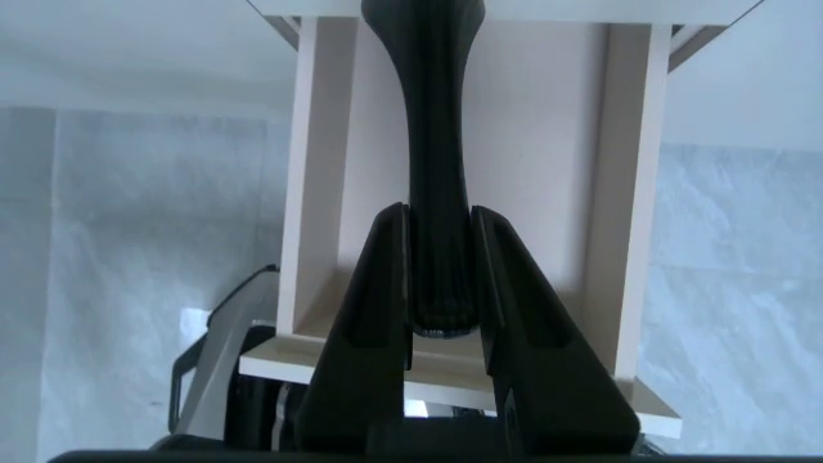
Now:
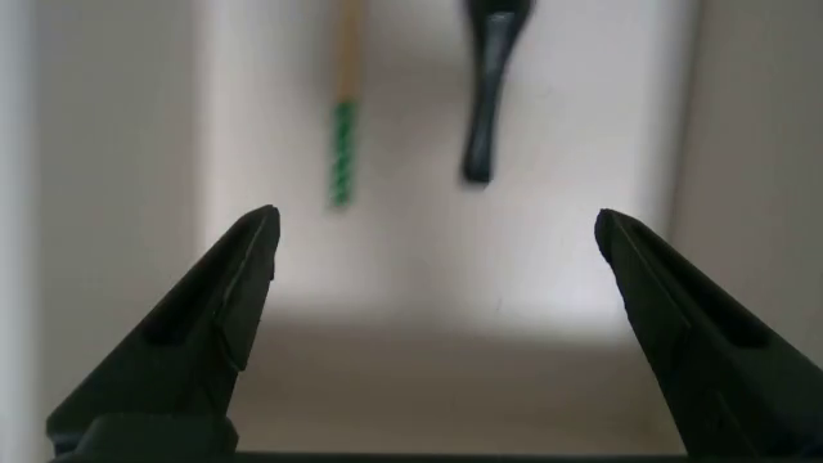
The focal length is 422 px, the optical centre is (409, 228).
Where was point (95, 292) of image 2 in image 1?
[312, 246]
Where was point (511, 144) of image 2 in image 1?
[506, 183]
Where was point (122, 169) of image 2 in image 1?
[322, 192]
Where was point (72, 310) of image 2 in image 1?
[307, 251]
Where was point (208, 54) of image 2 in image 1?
[349, 136]
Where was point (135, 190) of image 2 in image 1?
[324, 202]
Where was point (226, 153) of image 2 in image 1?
[355, 186]
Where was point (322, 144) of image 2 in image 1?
[405, 182]
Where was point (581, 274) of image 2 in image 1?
[546, 254]
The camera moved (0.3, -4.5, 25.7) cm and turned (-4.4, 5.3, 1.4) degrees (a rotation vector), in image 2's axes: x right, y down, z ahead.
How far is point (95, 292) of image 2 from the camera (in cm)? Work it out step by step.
In image 1: (312, 246)
Lens distortion: small
With the camera's turn undone = (312, 246) rotated by (4.4, -5.3, -1.4) degrees = (270, 217)
Parallax in x = 270 − 95 = 175 px
Pixels from centre = 270 − 409 = -139 px
Depth = (focal length × move right − pixels from centre × move ahead) ÷ parallax = (422 × 0.3 − (-139) × 25.7) ÷ 175 = (126.6 − (-3572.3)) ÷ 175 = 3698.9 ÷ 175 = 21.1 cm
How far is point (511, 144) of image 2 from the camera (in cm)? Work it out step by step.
In image 1: (506, 183)
Lens distortion: small
With the camera's turn undone = (506, 183) rotated by (4.4, -5.3, -1.4) degrees = (465, 149)
Parallax in x = 465 − 511 = -46 px
Pixels from centre = 465 − 409 = 56 px
Depth = (focal length × move right − pixels from centre × move ahead) ÷ parallax = (422 × 0.3 − 56 × 25.7) ÷ (-46) = (126.6 − 1439.2) ÷ (-46) = -1312.6 ÷ (-46) = 28.5 cm
